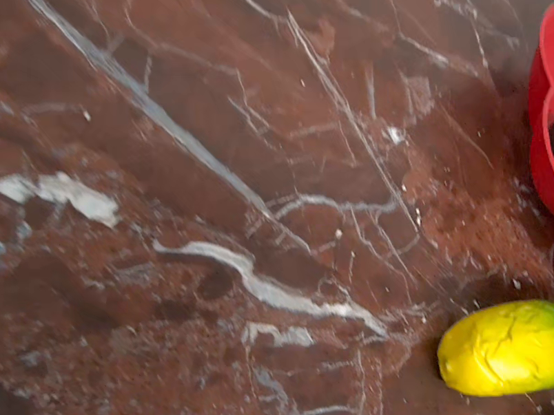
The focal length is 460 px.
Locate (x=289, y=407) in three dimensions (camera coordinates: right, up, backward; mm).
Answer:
(6, -87, -209)

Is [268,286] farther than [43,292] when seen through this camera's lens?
Yes

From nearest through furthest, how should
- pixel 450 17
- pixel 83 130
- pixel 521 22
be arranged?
1. pixel 83 130
2. pixel 450 17
3. pixel 521 22

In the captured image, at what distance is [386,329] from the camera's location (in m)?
0.244

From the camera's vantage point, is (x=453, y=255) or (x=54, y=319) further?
(x=453, y=255)

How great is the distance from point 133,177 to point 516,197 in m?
0.259

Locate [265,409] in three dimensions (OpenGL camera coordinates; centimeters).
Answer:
(-0.5, -8.6, -20.4)

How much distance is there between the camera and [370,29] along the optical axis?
12.21 inches

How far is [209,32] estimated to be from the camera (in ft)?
0.839

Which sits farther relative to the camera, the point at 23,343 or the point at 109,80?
the point at 109,80

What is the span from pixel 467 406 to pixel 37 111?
257 millimetres

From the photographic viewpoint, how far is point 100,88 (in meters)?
0.221

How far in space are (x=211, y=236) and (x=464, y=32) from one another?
256mm

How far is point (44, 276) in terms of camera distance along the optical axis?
186 millimetres

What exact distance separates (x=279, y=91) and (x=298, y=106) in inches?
0.51

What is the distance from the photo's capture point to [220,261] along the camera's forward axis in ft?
0.714

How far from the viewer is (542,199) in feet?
1.019

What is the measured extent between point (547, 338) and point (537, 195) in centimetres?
13.8

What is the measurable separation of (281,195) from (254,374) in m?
0.085

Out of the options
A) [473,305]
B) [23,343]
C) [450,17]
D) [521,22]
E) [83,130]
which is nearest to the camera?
[23,343]

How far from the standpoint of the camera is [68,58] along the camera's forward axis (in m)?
0.219

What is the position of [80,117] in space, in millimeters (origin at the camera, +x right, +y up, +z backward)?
(-85, 36, -213)

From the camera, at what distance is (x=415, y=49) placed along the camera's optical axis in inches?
12.73
